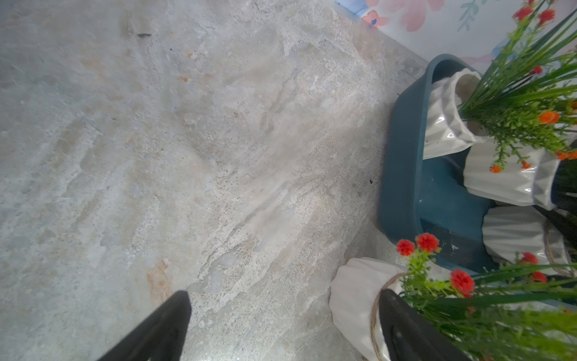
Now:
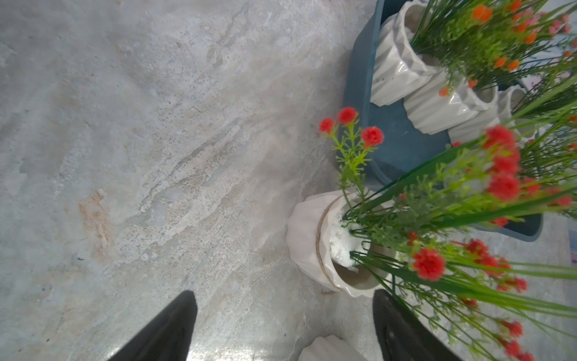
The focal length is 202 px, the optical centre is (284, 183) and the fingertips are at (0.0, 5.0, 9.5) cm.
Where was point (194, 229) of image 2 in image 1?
[245, 295]
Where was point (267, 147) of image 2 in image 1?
[312, 209]
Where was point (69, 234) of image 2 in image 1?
[138, 303]
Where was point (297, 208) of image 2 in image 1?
[340, 271]
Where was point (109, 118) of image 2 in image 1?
[175, 190]
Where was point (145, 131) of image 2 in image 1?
[205, 200]
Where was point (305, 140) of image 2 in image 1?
[347, 199]
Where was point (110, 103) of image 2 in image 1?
[176, 175]
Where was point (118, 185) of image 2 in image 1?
[181, 254]
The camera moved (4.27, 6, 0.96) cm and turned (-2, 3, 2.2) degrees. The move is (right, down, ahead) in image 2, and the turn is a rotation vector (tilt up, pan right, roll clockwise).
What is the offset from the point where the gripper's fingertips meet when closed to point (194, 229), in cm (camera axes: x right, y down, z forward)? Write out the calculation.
Match in image 1: (245, 295)
Lens distortion: small, but non-square pixels can throw off triangulation
Depth by eye ≈ 20.2 cm
Right of the camera ≈ -9.0 cm
Down from the camera ≈ 4.3 cm
From the fingertips = (right, down, depth) − fingertips = (-9.0, 4.3, 20.2) − (0.0, 5.0, 9.5) = (-9.0, -0.7, 10.7) cm
Between the fingers? no
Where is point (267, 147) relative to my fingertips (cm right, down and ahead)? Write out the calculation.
Match in image 1: (312, 209)
Lens distortion: small, but non-square pixels can throw off triangulation
Depth by eye ≈ 24.0 cm
Right of the camera ≈ -2.0 cm
Down from the camera ≈ -4.0 cm
From the fingertips = (right, down, depth) − fingertips = (-2.0, -4.0, 24.0) − (0.0, 5.0, 9.5) = (-2.0, -9.0, 14.5) cm
Between the fingers? no
